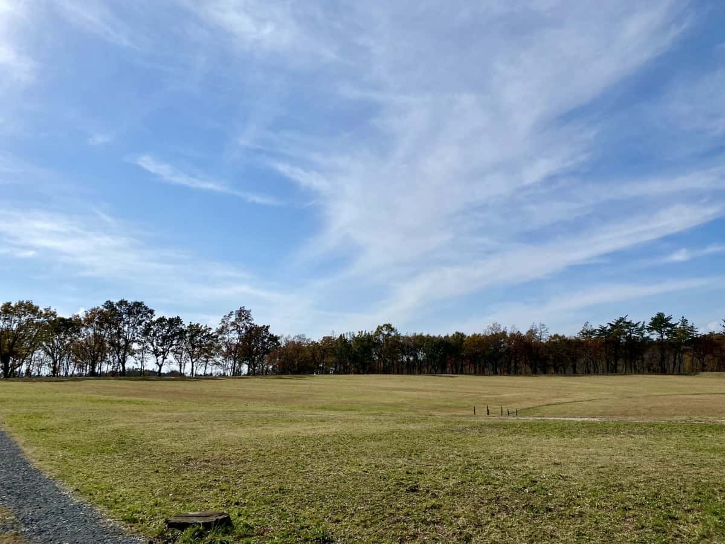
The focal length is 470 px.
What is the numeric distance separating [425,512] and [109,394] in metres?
58.6

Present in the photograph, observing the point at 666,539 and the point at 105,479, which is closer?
the point at 666,539

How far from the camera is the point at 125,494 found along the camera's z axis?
41.7 feet

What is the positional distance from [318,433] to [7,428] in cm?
1680

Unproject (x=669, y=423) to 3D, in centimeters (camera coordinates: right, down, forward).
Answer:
(2107, 1040, 3247)

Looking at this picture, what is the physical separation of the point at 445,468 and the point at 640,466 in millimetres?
6920

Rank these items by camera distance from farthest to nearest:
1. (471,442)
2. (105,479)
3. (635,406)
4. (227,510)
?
(635,406) → (471,442) → (105,479) → (227,510)

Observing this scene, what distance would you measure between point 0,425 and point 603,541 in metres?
30.8

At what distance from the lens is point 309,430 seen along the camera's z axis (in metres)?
26.5

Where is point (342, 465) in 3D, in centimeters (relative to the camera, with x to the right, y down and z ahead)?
(-71, 683, 1666)

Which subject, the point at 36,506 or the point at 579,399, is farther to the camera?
the point at 579,399

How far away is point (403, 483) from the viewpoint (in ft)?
46.8

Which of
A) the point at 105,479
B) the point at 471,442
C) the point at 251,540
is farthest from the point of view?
the point at 471,442

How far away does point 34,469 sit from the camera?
15.5m

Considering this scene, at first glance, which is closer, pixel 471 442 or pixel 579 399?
pixel 471 442

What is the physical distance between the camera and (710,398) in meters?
58.3

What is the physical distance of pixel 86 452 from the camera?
18.6 metres

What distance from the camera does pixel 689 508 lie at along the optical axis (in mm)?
12125

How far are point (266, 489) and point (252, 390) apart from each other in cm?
5787

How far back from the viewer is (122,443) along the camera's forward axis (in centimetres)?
2094

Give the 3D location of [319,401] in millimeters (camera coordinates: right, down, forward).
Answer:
(-4834, 14434, 52875)

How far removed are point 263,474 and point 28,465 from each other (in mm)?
8211

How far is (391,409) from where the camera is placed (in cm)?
4516
